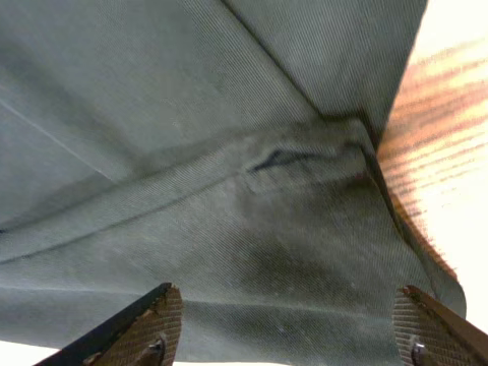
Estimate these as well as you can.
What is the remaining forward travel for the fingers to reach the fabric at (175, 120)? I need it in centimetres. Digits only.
7
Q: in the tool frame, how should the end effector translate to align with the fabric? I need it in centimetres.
left by 5, then up by 4
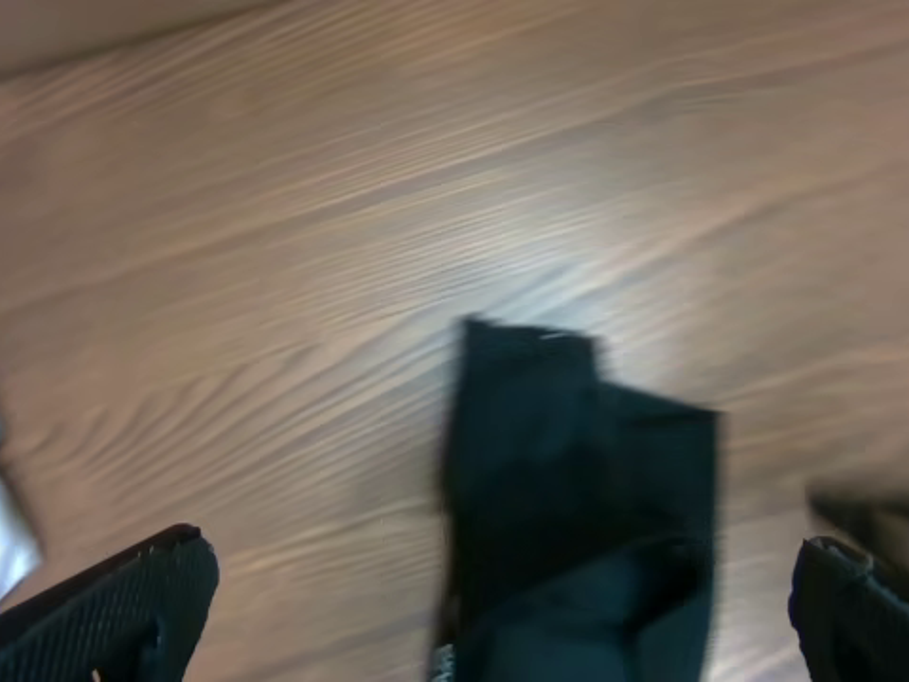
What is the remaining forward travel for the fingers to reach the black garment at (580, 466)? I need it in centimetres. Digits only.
26
